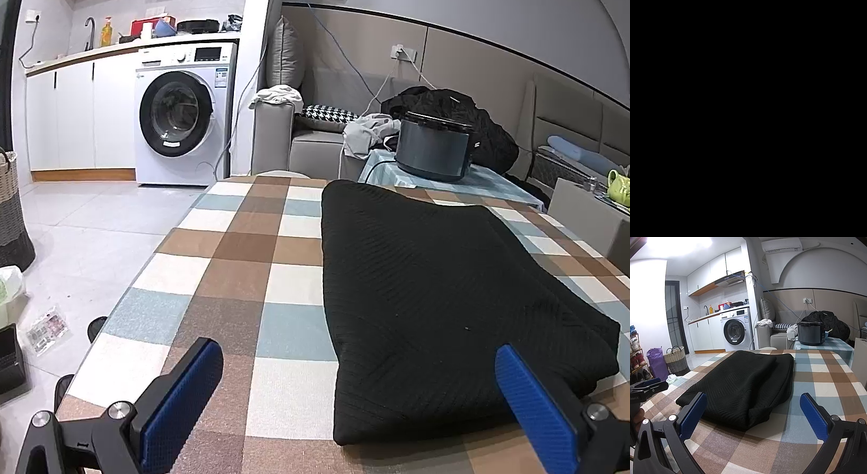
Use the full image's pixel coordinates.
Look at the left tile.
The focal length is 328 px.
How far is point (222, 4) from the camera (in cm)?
193.0
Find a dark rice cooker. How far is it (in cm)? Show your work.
Pixel: (433, 149)
Edge pixels: (397, 141), (471, 155)
Apparent span = sqrt((471 - 397)^2 + (155 - 141)^2) = 75 px
Physical span: about 28.7 cm
Distance = focal length * physical span / apparent span = 328 * 28.7 / 75 = 125.5 cm
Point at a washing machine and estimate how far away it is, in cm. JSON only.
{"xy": [185, 123], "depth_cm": 176.7}
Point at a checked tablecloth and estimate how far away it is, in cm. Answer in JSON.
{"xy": [261, 296], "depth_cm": 31.2}
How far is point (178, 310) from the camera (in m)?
0.267
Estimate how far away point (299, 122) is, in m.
1.823
